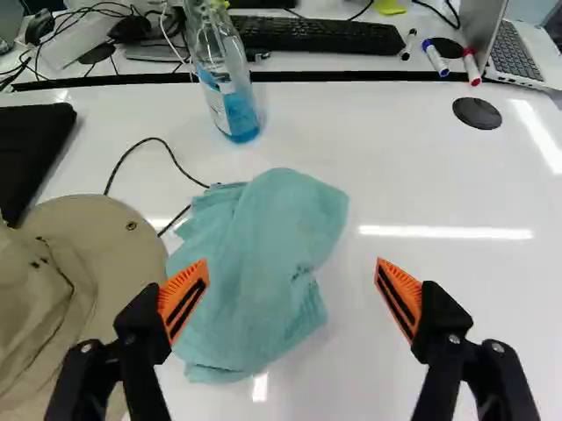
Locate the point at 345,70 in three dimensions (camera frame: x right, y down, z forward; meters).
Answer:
(0.120, -0.315, 0.441)

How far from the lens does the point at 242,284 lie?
223 mm

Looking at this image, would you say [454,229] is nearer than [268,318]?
No

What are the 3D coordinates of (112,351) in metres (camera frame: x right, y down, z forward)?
(-0.088, 0.066, 0.103)

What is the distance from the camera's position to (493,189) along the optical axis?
31.1cm

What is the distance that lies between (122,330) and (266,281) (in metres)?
0.132

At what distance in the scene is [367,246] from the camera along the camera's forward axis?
0.894 ft

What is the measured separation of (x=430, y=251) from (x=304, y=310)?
0.181 metres

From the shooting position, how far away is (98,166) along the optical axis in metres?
0.339

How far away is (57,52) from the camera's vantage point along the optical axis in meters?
0.410

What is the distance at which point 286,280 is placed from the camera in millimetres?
217

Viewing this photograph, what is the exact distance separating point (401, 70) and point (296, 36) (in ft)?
0.790

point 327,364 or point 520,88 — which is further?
point 520,88

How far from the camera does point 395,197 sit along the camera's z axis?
30.5 centimetres

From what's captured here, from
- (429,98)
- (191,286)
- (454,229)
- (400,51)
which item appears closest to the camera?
(191,286)

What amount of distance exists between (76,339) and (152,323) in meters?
0.181

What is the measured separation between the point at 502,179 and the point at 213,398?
48.4 cm

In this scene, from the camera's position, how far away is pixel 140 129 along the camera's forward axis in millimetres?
372

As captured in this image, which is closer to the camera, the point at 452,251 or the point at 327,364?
the point at 327,364

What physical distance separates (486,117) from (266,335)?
52.1 cm

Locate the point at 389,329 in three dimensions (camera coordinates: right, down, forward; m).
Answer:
(0.111, 0.122, 0.229)

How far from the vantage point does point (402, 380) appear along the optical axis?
0.208 m

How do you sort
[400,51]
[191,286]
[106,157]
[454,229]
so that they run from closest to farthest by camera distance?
[191,286]
[454,229]
[106,157]
[400,51]
